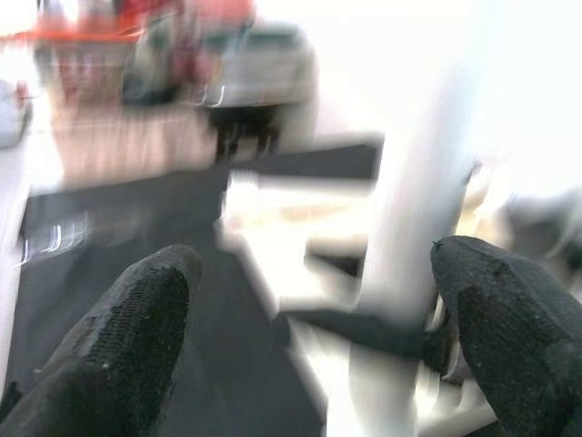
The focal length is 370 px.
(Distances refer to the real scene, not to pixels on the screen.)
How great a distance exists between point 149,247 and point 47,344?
0.540 feet

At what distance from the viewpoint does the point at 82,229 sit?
512 mm

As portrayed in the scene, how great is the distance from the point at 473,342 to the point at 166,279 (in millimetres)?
66

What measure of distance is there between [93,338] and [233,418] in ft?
0.845

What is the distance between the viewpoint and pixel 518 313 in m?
0.065

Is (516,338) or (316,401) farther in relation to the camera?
(316,401)

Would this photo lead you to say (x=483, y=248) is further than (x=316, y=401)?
No

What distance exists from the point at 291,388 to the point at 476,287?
264 mm

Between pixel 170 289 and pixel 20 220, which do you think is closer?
pixel 170 289

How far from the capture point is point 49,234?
0.501 meters

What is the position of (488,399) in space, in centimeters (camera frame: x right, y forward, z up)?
(4.0, 7.5, -3.7)

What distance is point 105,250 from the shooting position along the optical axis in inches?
18.51

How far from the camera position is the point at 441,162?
0.467ft

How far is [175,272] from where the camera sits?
0.265 ft

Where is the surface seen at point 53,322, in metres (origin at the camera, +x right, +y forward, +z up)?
(-0.240, 0.365, -0.104)

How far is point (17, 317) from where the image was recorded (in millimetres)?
370

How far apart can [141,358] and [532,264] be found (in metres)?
0.077

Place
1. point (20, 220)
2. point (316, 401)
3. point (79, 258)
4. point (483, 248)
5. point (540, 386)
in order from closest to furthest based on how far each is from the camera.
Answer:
point (540, 386) < point (483, 248) < point (316, 401) < point (79, 258) < point (20, 220)

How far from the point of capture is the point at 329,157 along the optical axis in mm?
807

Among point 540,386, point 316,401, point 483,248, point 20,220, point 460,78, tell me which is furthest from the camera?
point 20,220

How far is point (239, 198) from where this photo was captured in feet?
1.661

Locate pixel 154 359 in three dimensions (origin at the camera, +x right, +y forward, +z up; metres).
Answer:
(-0.026, 0.070, -0.027)

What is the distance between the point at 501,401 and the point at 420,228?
88mm
